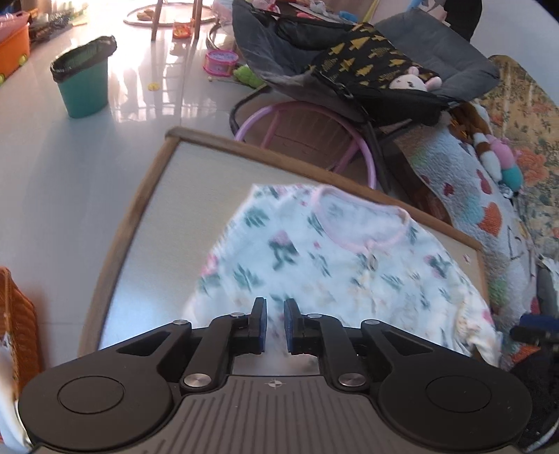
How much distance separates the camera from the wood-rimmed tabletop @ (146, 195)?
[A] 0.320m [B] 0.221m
[B] 0.221m
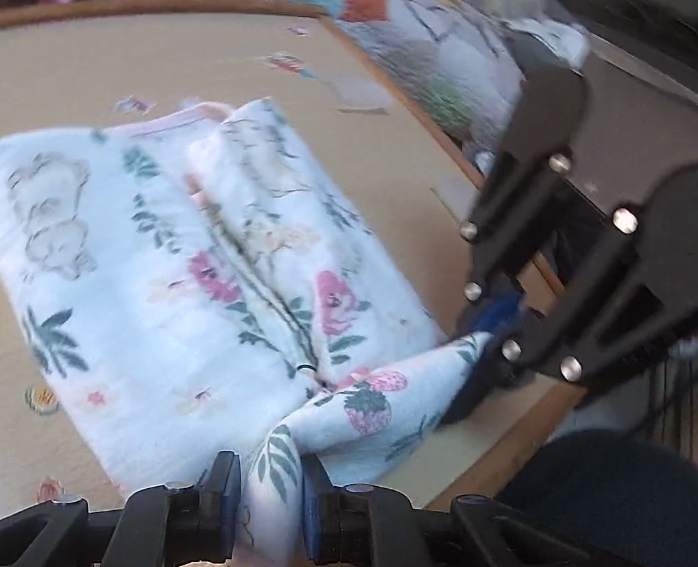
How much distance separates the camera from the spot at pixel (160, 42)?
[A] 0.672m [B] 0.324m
[B] 0.324m
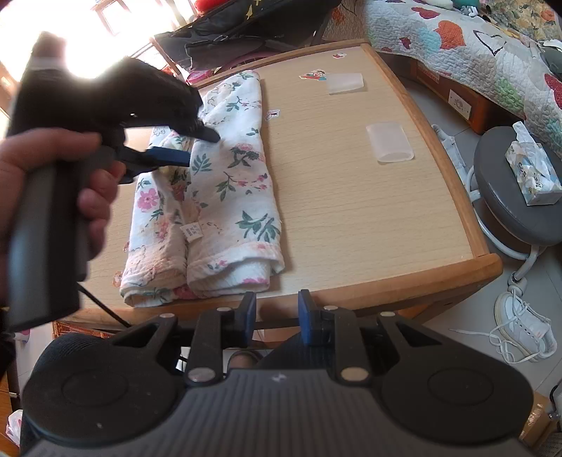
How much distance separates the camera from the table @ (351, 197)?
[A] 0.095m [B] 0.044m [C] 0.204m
[C] 0.204m
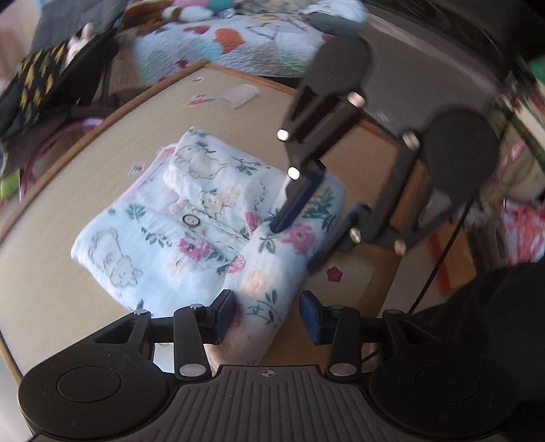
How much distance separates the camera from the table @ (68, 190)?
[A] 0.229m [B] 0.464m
[A] 0.229m
